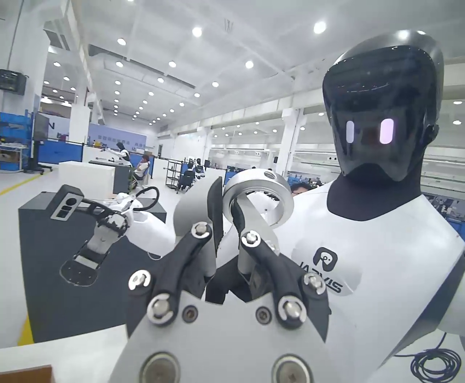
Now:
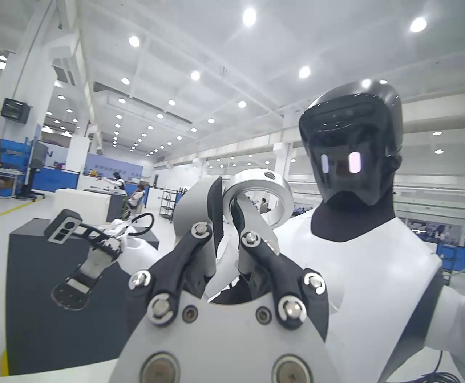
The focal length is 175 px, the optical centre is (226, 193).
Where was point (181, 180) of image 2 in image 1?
[186, 150]
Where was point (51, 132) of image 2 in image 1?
[51, 102]
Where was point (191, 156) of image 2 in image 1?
[195, 124]
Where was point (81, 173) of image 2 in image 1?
[85, 144]
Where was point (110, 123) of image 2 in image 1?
[109, 89]
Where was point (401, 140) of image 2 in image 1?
[439, 107]
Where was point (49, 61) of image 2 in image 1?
[40, 25]
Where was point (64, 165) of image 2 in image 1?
[67, 137]
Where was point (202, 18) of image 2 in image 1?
out of view
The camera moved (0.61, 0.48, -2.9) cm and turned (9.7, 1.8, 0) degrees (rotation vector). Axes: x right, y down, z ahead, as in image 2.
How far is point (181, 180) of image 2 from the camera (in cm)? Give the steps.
Match in image 1: (186, 150)
Lens distortion: small
With the camera's turn undone = (186, 150) rotated by (-9.7, -1.8, 0) degrees = (181, 180)
Shift in x = 181 - 181 = 0 px, too small to triangulate
Depth: about 744.2 cm
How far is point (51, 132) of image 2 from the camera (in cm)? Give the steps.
Match in image 1: (51, 102)
Lens distortion: too large to triangulate
Depth: about 623.3 cm
